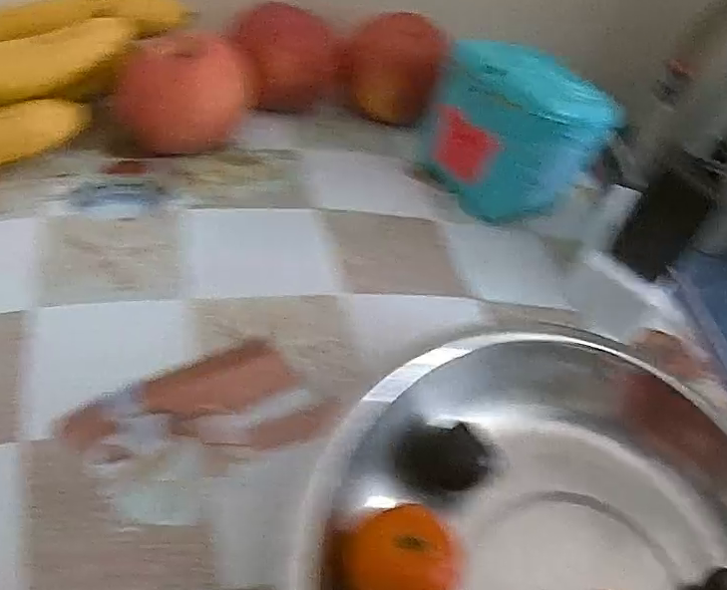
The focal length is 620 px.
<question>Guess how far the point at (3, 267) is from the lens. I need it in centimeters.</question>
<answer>Its depth is about 24.2 centimeters.</answer>
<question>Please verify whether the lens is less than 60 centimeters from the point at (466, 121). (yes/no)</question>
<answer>Yes</answer>
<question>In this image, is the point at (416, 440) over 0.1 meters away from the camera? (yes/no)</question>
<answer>Yes</answer>
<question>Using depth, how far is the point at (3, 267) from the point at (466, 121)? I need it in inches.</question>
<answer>About 9.6 inches apart.</answer>
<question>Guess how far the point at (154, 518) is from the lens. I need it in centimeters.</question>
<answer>About 18.4 centimeters from the camera.</answer>
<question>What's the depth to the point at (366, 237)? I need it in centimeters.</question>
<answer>Looks like 30.9 centimeters.</answer>
